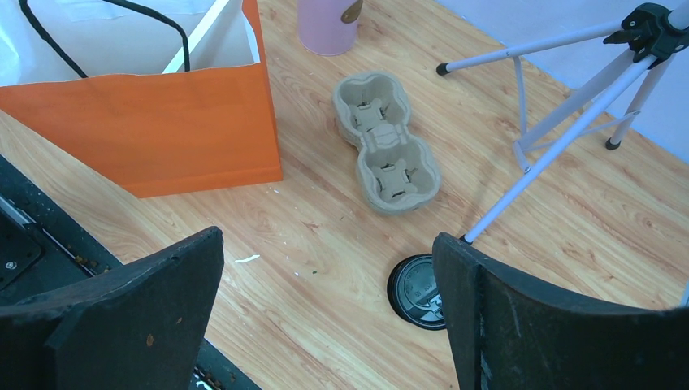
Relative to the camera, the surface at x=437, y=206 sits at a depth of 541 mm.
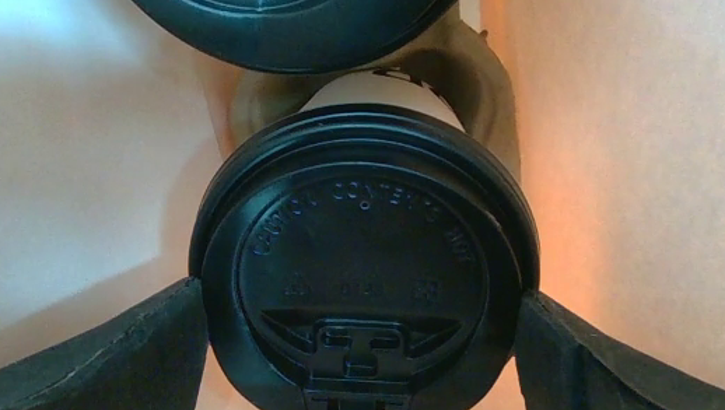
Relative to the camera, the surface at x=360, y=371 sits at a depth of 144 mm.
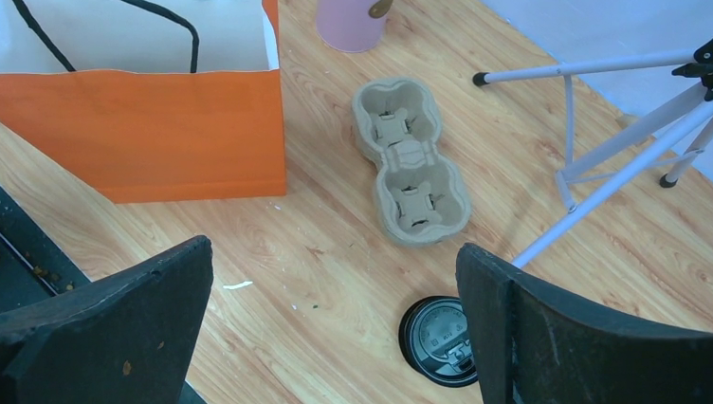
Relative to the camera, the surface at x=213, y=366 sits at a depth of 454 mm.
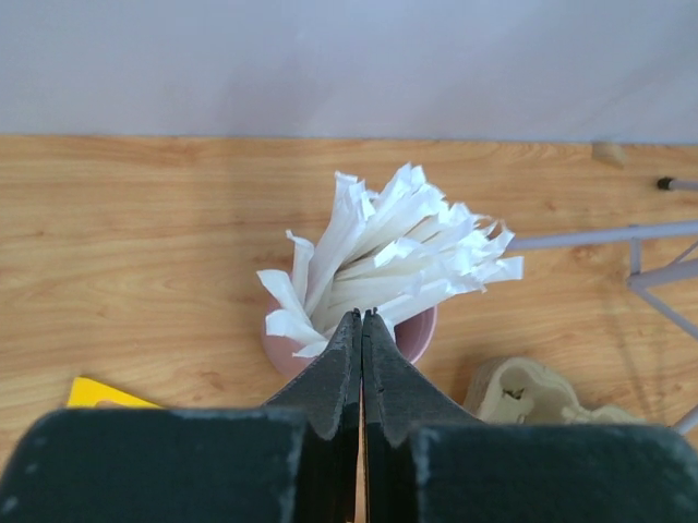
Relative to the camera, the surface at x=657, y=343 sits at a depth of 580 mm.
